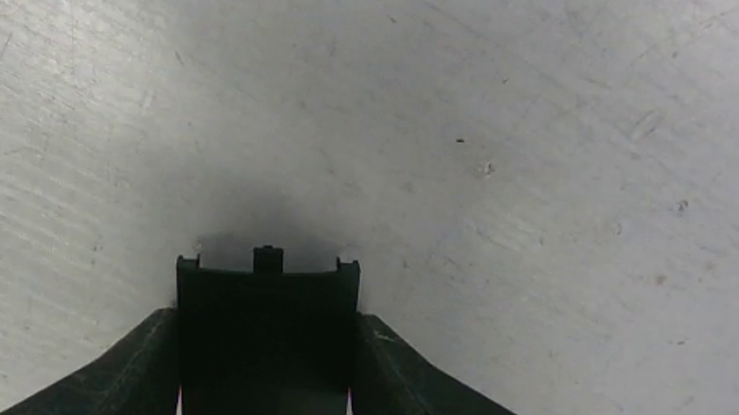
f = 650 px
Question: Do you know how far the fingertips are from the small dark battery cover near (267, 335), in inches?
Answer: 0.5 inches.

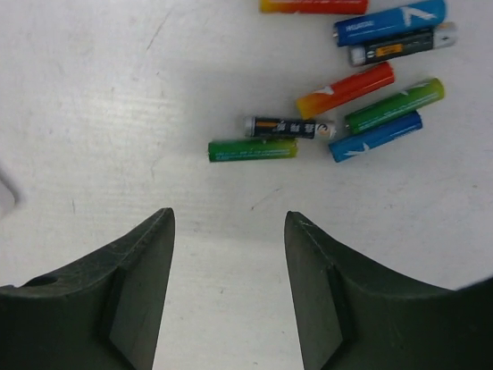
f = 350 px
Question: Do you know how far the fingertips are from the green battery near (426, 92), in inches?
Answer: 4.0 inches.

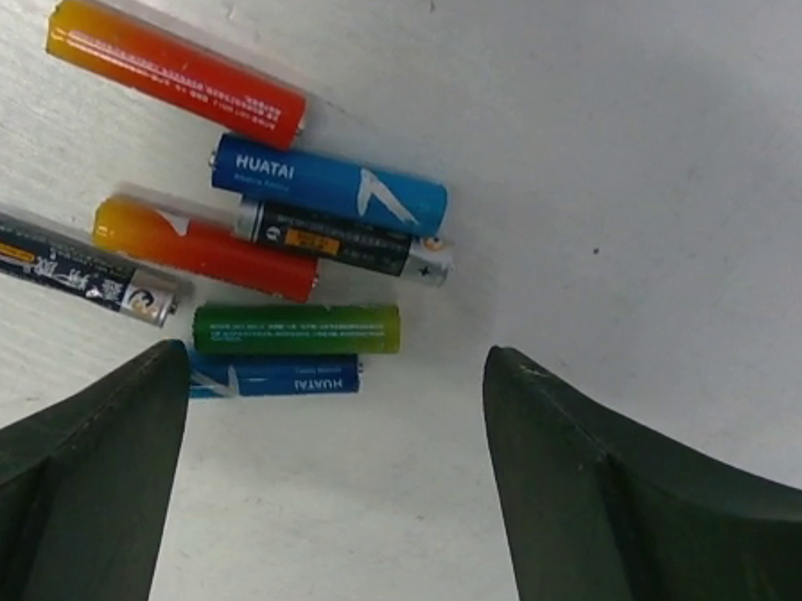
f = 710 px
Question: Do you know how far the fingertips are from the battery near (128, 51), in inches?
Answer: 2.9 inches.

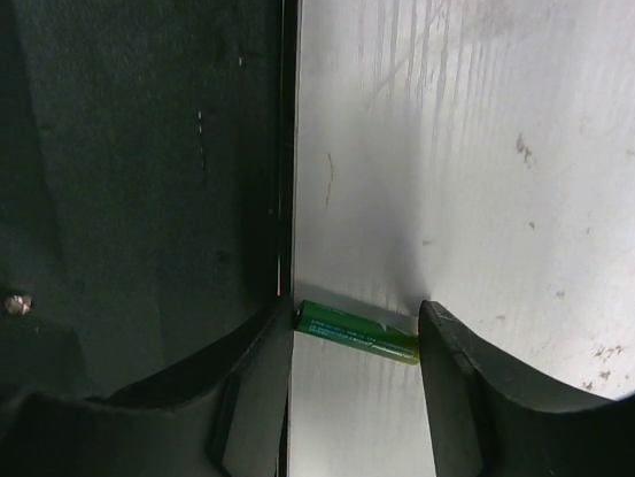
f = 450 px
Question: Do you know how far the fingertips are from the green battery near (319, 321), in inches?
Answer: 0.5 inches.

